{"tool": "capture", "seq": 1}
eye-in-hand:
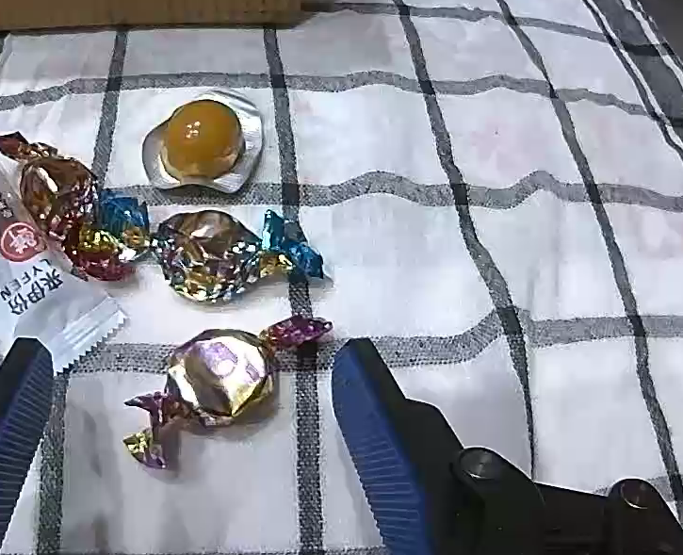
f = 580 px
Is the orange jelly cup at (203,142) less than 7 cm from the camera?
no
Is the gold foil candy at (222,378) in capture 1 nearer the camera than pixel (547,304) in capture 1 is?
yes
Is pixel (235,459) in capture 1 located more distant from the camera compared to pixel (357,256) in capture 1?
no
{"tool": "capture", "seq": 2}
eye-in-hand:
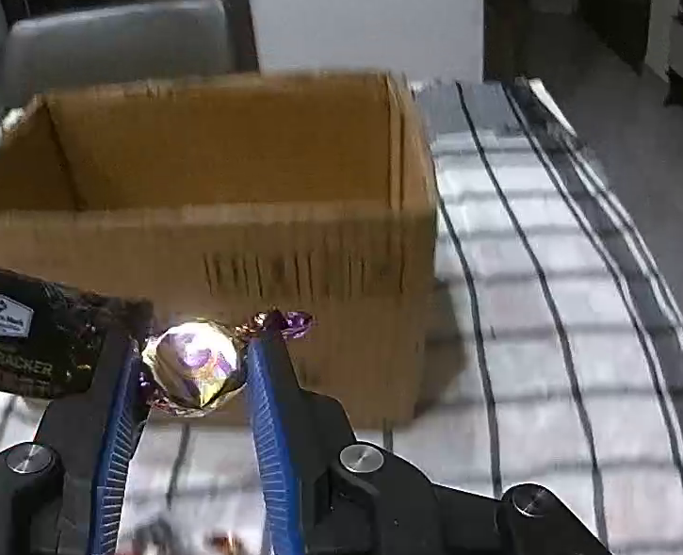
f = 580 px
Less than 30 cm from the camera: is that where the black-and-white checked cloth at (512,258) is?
no
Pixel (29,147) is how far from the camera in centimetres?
31.7 cm
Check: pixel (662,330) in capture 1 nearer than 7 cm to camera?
no
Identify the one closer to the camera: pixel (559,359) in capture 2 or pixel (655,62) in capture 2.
pixel (559,359) in capture 2
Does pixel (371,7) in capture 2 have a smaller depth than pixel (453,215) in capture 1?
no
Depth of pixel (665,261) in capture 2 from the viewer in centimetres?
150.7 cm
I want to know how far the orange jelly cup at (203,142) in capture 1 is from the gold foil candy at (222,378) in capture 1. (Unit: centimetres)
7.6 cm
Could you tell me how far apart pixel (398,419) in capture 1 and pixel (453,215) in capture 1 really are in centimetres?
10.2 cm
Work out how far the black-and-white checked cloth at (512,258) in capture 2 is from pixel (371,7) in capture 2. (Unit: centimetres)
111.3 cm
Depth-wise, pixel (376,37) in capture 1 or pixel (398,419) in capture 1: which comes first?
pixel (398,419) in capture 1
